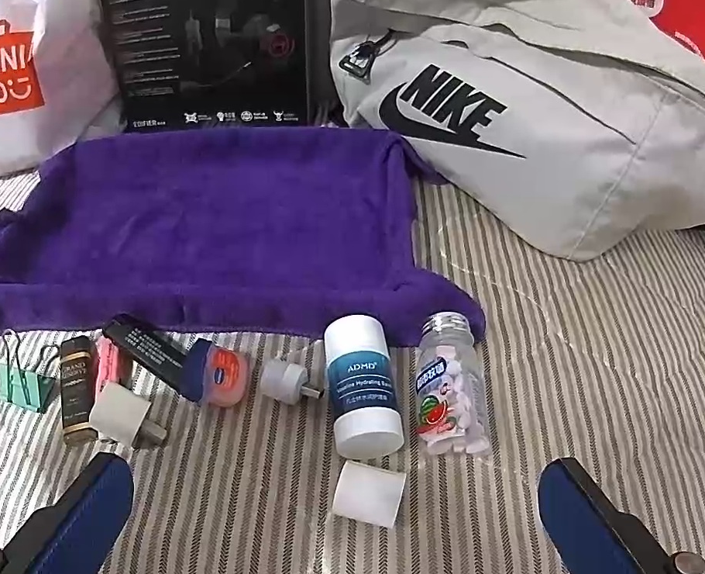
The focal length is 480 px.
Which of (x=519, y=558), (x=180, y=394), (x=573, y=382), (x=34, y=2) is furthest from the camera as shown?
(x=34, y=2)

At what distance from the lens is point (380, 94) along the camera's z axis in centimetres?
40.6

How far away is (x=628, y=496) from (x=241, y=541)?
0.725 ft

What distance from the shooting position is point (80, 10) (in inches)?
13.99

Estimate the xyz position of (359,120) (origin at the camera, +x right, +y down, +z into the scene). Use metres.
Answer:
(0.008, -0.164, 0.450)

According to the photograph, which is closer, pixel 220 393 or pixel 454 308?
pixel 220 393

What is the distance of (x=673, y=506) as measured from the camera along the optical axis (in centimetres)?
21.9

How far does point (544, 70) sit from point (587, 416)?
0.24 metres

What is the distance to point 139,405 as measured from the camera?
0.24 meters

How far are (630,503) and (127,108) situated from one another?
58.0cm

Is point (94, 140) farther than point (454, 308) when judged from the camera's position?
Yes

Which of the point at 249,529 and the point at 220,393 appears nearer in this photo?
the point at 249,529

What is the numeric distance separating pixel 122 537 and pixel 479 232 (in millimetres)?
335

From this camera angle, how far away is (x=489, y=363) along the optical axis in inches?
11.48

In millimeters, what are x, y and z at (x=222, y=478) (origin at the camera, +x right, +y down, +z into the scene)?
(-70, 103, 235)

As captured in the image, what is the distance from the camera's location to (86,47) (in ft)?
1.28

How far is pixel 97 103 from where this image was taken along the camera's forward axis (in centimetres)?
44.5

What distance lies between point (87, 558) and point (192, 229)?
32.1 cm

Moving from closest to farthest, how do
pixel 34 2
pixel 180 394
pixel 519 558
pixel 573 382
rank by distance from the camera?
pixel 519 558 → pixel 180 394 → pixel 573 382 → pixel 34 2

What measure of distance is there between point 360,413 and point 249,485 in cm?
7.3

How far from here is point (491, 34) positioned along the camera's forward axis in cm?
34.0

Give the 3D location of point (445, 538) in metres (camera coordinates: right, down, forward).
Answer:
(0.049, 0.127, 0.215)

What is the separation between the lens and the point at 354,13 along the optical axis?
1.261 feet
